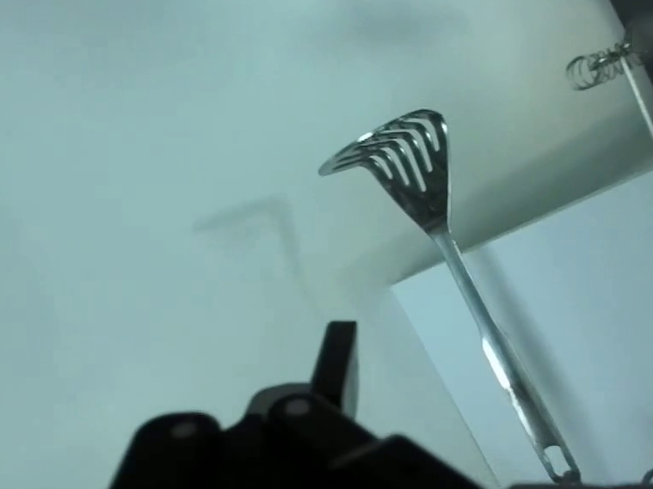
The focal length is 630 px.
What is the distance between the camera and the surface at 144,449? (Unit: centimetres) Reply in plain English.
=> From the look of it, the surface at 144,449 is 10.4 centimeters from the camera.
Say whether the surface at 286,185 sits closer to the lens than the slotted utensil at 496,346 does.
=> No
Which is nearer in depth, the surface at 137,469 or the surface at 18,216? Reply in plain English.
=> Depth-wise, of the surface at 137,469 and the surface at 18,216, the nearer is the surface at 137,469.
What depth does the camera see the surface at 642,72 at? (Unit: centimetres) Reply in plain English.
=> In camera coordinates, the surface at 642,72 has a depth of 87.4 centimeters.
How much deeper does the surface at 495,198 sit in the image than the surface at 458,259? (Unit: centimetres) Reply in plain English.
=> From the viewpoint, the surface at 495,198 is farther than the surface at 458,259 by approximately 26.2 centimeters.
